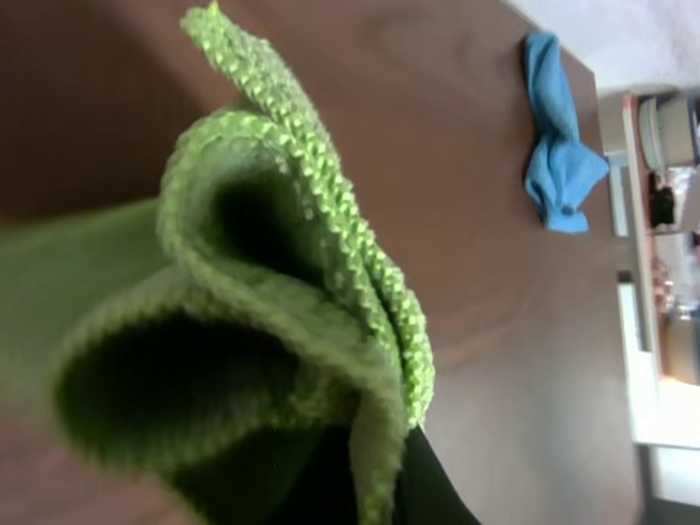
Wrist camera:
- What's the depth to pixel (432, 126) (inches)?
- Depth: 14.3 in.
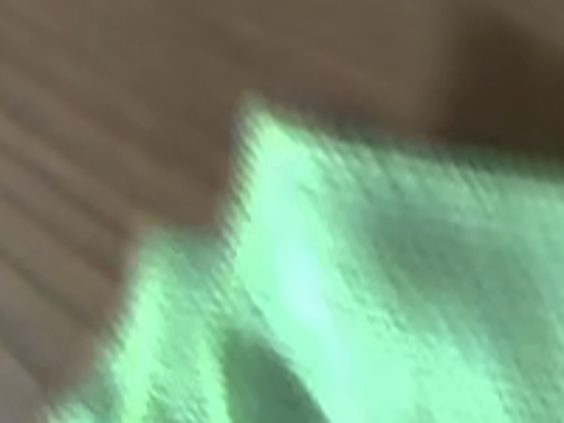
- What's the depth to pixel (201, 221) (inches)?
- Depth: 8.9 in.
